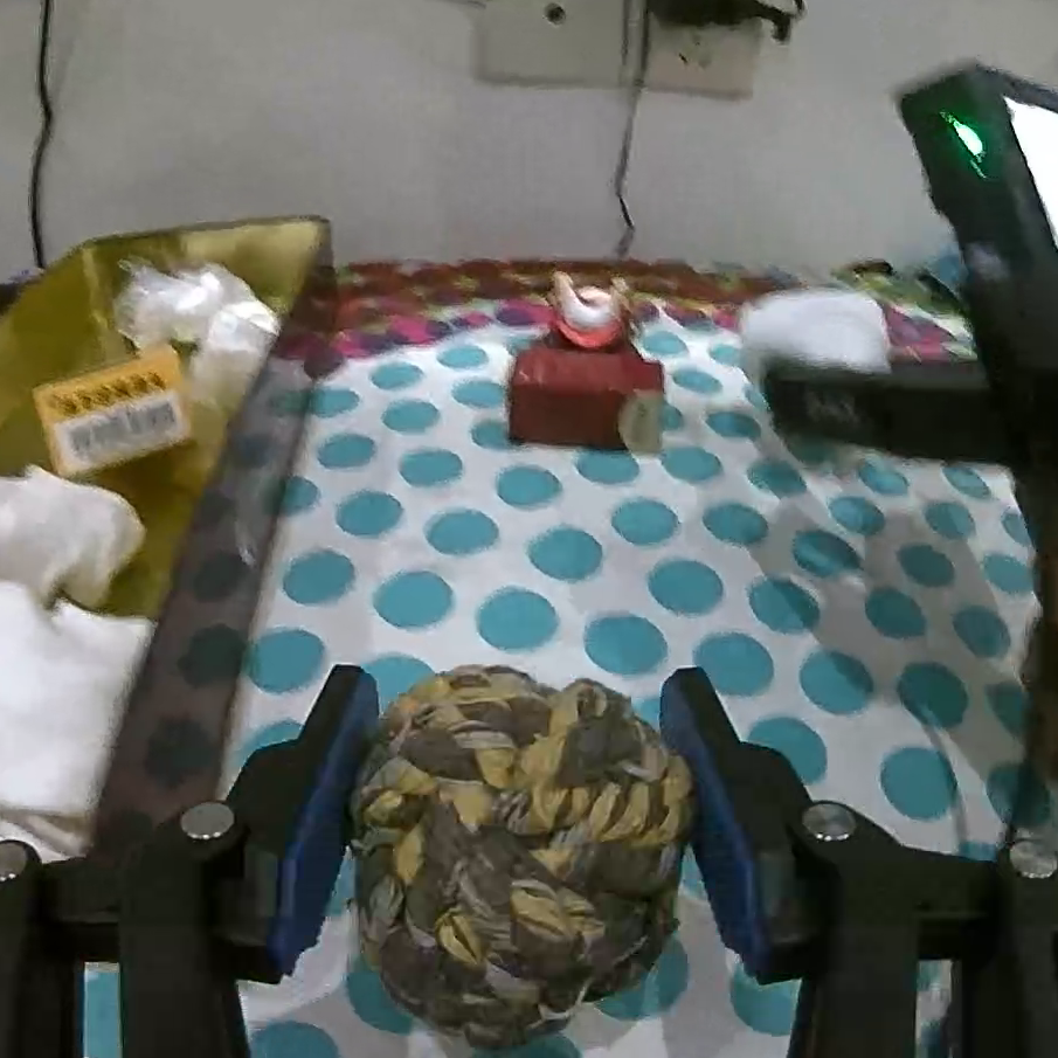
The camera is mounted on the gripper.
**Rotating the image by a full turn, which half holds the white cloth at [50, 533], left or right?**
Left.

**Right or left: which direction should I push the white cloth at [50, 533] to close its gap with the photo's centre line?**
Right.

